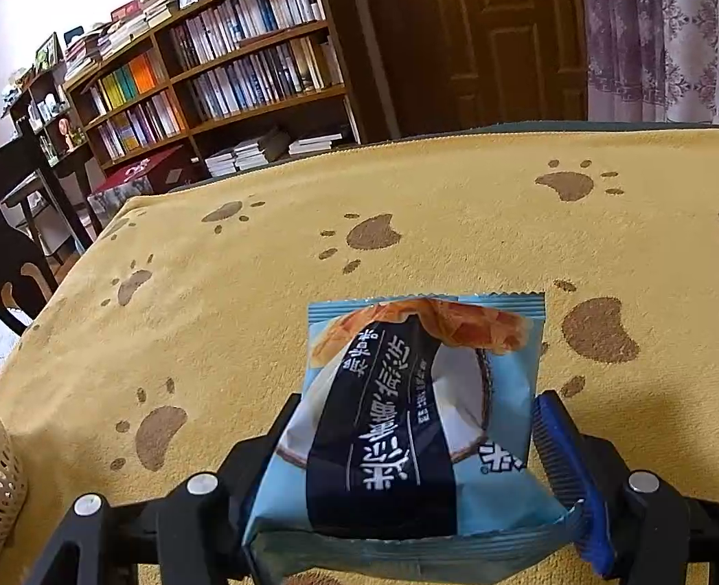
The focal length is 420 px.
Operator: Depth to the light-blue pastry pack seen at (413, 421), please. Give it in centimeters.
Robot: 8.5 cm from the camera.
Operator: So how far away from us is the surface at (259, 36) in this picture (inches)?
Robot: It's about 54.3 in away.
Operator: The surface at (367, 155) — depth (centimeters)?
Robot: Around 39.0 cm.
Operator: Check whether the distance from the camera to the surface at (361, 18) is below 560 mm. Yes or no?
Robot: No.
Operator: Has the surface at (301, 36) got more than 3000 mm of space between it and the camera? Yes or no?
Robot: No.
